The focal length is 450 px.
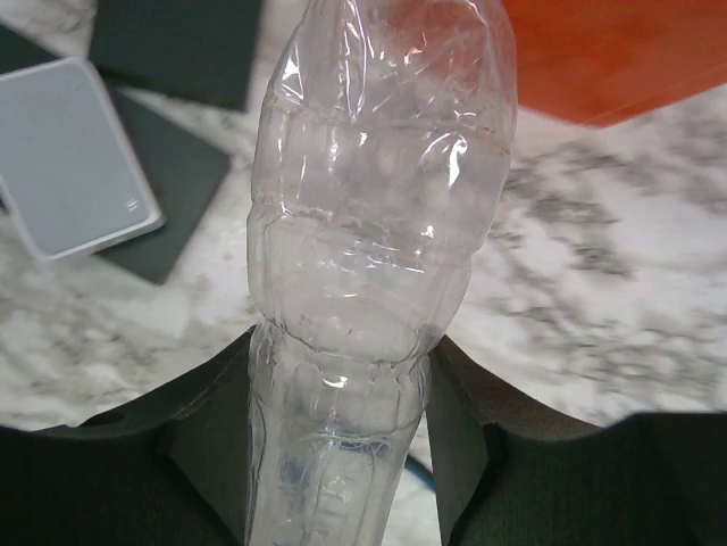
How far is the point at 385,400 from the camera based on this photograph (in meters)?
0.128

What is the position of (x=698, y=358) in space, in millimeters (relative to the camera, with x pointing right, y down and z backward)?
(319, 77, -424)

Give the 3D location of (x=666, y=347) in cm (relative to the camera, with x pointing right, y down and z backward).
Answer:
(28.1, 6.5, -41.4)

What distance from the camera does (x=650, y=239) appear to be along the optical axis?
41.3cm

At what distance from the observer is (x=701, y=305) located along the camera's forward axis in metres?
0.427

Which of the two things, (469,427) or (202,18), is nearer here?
(469,427)

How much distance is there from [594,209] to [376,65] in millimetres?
345

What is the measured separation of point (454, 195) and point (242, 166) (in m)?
0.236

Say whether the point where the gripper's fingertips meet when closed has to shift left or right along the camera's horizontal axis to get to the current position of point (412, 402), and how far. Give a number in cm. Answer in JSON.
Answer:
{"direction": "right", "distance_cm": 2.0}

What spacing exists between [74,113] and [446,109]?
235 mm

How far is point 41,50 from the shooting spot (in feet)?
0.876

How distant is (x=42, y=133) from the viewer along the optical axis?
247 millimetres

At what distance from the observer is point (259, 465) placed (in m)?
0.131

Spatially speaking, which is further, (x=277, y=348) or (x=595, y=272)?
(x=595, y=272)

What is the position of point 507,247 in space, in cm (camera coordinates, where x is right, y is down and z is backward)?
(11.8, -2.6, -37.4)

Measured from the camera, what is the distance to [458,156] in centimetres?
12.1

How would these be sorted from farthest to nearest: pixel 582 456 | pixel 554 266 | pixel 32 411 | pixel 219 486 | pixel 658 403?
pixel 658 403
pixel 554 266
pixel 32 411
pixel 219 486
pixel 582 456

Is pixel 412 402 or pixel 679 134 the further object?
pixel 679 134

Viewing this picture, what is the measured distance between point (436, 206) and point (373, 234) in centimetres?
1.9

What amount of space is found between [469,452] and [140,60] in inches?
12.23

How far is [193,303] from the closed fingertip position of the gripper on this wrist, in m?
0.197

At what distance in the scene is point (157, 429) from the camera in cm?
6.7

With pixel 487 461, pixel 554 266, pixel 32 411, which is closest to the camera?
pixel 487 461

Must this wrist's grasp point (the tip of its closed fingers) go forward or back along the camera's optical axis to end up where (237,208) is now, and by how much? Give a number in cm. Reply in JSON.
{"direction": "forward", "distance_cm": 17.0}

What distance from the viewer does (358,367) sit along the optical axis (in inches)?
5.03

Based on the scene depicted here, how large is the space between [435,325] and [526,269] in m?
0.278

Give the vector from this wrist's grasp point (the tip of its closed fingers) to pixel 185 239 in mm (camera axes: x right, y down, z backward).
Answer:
(-111, -44, -138)
